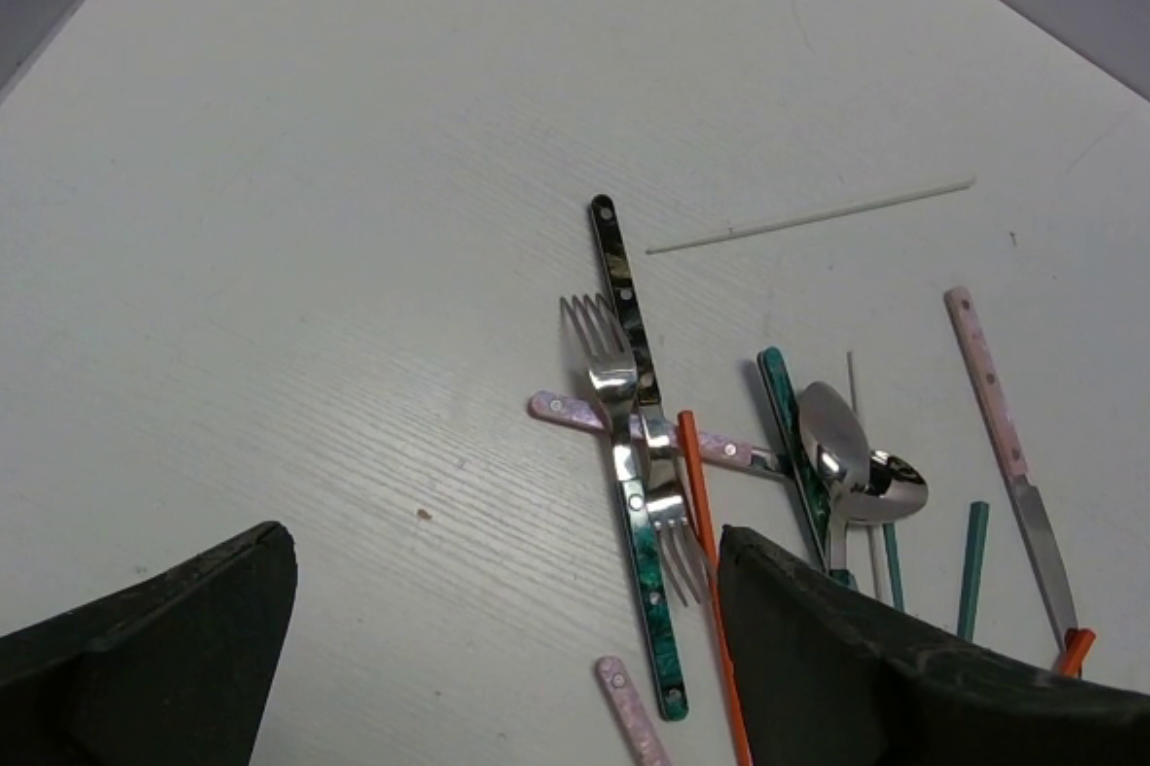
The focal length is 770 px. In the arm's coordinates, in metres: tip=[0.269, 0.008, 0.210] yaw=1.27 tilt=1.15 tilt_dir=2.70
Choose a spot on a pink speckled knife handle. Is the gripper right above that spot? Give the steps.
Pink speckled knife handle: pixel (962, 312)
Where the gripper would land: (390, 598)
Offset right in the picture ≈ 0.320 m
Offset up in the picture ≈ 0.169 m
Picture right, in the arm's axes = (cos(yaw), sin(yaw)) = (cos(1.27), sin(1.27)) = (0.296, 0.955)
Picture up, in the arm's axes = (-sin(yaw), cos(yaw)) = (-0.955, 0.296)
Move = offset right × picture right + offset up × picture up = 0.320 × (0.296, 0.955) + 0.169 × (-0.955, 0.296) = (-0.067, 0.356) m
Target = tip + move = (0.269, 0.008) + (-0.067, 0.356) = (0.202, 0.364) m
Distance to move = √((-0.067)² + 0.356²) = 0.362 m
Lined up (within 0.02 m)? 0.362 ≥ 0.02, so no
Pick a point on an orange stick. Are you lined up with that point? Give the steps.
Orange stick: pixel (703, 518)
Where the gripper would land: (390, 598)
Offset right in the picture ≈ 0.146 m
Offset up in the picture ≈ 0.040 m
Picture right, in the arm's axes = (cos(yaw), sin(yaw)) = (cos(1.27), sin(1.27)) = (0.296, 0.955)
Picture up, in the arm's axes = (-sin(yaw), cos(yaw)) = (-0.955, 0.296)
Move = offset right × picture right + offset up × picture up = 0.146 × (0.296, 0.955) + 0.040 × (-0.955, 0.296) = (0.005, 0.151) m
Target = tip + move = (0.269, 0.008) + (0.005, 0.151) = (0.274, 0.159) m
Distance to move = √(0.005² + 0.151²) = 0.151 m
Lined up (within 0.02 m)? 0.151 ≥ 0.02, so no
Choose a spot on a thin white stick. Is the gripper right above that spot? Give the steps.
Thin white stick: pixel (915, 195)
Where the gripper would land: (390, 598)
Offset right in the picture ≈ 0.301 m
Offset up in the picture ≈ 0.243 m
Picture right, in the arm's axes = (cos(yaw), sin(yaw)) = (cos(1.27), sin(1.27)) = (0.296, 0.955)
Picture up, in the arm's axes = (-sin(yaw), cos(yaw)) = (-0.955, 0.296)
Move = offset right × picture right + offset up × picture up = 0.301 × (0.296, 0.955) + 0.243 × (-0.955, 0.296) = (-0.143, 0.359) m
Target = tip + move = (0.269, 0.008) + (-0.143, 0.359) = (0.126, 0.367) m
Distance to move = √((-0.143)² + 0.359²) = 0.386 m
Lined up (within 0.02 m)? 0.386 ≥ 0.02, so no
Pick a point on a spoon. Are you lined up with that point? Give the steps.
Spoon: pixel (831, 434)
Where the gripper would land: (390, 598)
Offset right in the picture ≈ 0.215 m
Offset up in the picture ≈ 0.084 m
Picture right, in the arm's axes = (cos(yaw), sin(yaw)) = (cos(1.27), sin(1.27)) = (0.296, 0.955)
Picture up, in the arm's axes = (-sin(yaw), cos(yaw)) = (-0.955, 0.296)
Move = offset right × picture right + offset up × picture up = 0.215 × (0.296, 0.955) + 0.084 × (-0.955, 0.296) = (-0.017, 0.230) m
Target = tip + move = (0.269, 0.008) + (-0.017, 0.230) = (0.252, 0.238) m
Distance to move = √((-0.017)² + 0.230²) = 0.231 m
Lined up (within 0.02 m)? 0.231 ≥ 0.02, so no
